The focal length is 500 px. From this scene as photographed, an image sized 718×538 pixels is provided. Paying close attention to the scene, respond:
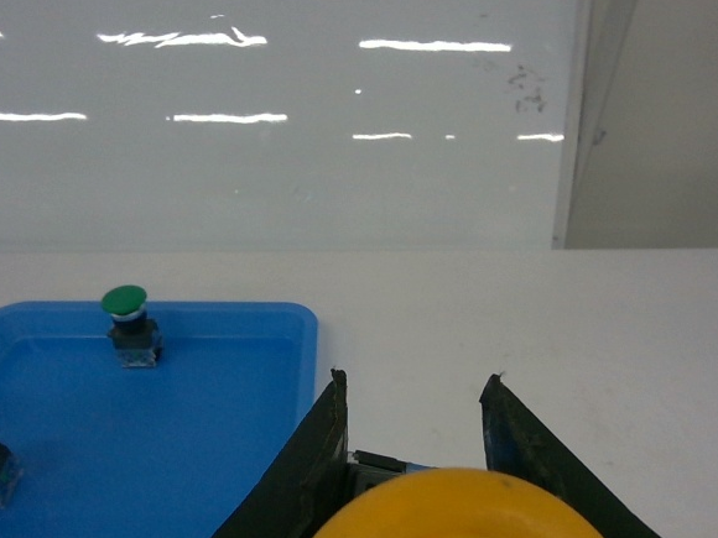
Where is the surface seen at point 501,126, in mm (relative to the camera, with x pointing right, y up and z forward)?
(185, 184, 646)

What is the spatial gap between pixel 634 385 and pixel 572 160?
1.055 feet

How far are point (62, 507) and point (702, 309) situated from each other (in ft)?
2.200

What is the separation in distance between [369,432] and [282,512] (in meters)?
0.374

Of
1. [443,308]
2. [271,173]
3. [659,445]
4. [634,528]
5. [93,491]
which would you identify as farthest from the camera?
[271,173]

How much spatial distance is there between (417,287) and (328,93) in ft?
0.861

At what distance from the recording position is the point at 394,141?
641mm

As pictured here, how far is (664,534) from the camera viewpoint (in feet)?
1.165

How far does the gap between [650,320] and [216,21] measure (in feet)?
1.988

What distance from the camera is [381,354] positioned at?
0.499 metres

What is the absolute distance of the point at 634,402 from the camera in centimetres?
45.9

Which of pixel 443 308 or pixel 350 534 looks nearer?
pixel 350 534

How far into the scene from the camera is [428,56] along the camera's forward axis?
615mm

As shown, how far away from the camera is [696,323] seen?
557 mm

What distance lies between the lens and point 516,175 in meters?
0.665

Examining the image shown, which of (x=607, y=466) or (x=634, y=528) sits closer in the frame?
(x=634, y=528)

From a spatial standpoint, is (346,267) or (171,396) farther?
(346,267)

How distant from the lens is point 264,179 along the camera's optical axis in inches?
25.37

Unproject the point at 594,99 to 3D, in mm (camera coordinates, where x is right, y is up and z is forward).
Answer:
(299, 215, 631)

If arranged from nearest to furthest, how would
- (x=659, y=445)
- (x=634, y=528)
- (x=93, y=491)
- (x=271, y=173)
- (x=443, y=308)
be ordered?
1. (x=634, y=528)
2. (x=93, y=491)
3. (x=659, y=445)
4. (x=443, y=308)
5. (x=271, y=173)

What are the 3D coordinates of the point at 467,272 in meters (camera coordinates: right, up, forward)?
(0.137, -0.006, 0.628)

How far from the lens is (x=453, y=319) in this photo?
21.65 inches

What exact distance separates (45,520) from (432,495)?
0.390 m
